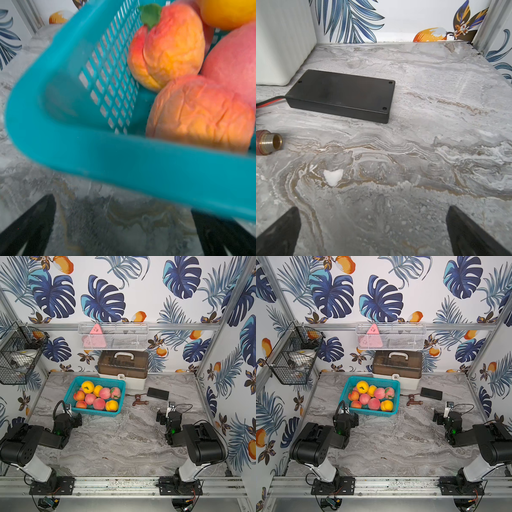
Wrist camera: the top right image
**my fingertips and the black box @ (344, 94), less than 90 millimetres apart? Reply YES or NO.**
NO

